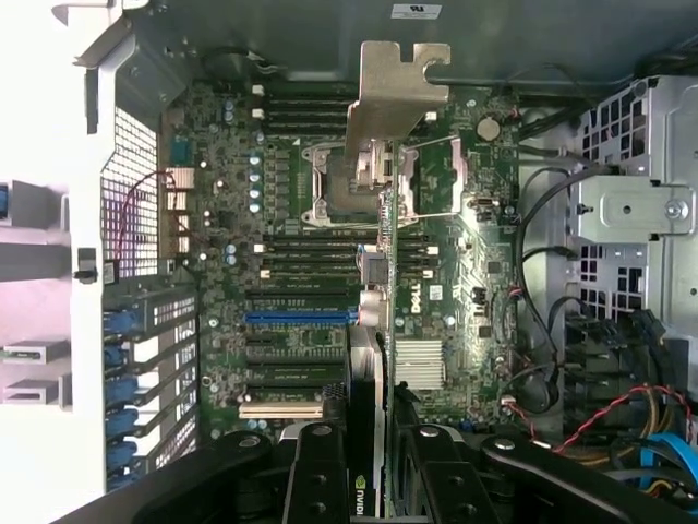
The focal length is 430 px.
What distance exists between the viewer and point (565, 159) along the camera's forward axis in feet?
1.308

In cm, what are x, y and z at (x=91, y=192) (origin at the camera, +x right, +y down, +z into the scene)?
(-13.7, -4.0, 22.7)

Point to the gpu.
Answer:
(378, 326)

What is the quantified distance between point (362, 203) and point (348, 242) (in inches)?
1.44

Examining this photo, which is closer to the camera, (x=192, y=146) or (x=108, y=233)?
(x=108, y=233)

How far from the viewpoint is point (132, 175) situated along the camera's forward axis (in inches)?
11.71

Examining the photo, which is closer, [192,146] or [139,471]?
[139,471]

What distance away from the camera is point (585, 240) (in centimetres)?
31.6

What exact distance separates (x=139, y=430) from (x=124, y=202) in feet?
0.474

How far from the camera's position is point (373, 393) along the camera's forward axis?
13.1 cm

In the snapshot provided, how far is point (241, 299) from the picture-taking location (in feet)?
1.247

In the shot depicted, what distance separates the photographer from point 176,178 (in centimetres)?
34.6

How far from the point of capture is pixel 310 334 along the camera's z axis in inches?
15.04

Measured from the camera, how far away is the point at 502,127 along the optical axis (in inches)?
15.04

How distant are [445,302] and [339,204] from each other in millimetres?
128

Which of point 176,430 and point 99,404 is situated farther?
point 176,430

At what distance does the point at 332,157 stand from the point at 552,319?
237 millimetres

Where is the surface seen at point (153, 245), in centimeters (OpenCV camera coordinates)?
(-15.2, -1.7, 33.3)
